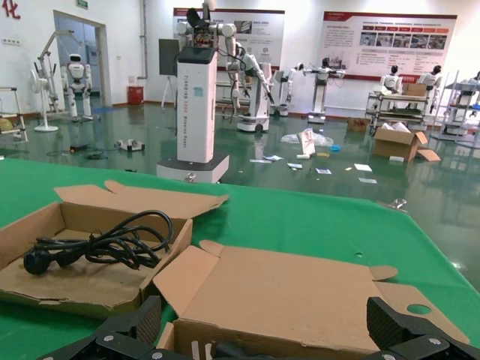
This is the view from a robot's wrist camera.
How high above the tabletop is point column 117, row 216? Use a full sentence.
Relative to the tabletop, the height of point column 117, row 216 is 3.8 centimetres.
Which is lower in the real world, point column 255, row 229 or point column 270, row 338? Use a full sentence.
Of point column 255, row 229 and point column 270, row 338, point column 255, row 229 is lower.
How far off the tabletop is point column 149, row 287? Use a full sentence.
Point column 149, row 287 is 4.8 centimetres above the tabletop.
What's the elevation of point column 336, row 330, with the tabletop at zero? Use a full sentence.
Point column 336, row 330 is 3.9 centimetres above the tabletop.
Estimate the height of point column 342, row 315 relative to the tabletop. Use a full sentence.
Point column 342, row 315 is 3.2 centimetres above the tabletop.
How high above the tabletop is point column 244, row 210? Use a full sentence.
Relative to the tabletop, the height of point column 244, row 210 is 0.0 centimetres.
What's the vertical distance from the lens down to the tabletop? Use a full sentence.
The lens's height over the tabletop is 28.5 centimetres.
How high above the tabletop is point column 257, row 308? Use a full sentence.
Point column 257, row 308 is 4.0 centimetres above the tabletop.
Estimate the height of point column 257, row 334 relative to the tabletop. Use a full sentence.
Measured up from the tabletop, point column 257, row 334 is at 5.4 centimetres.
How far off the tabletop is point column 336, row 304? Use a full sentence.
Relative to the tabletop, the height of point column 336, row 304 is 2.7 centimetres.
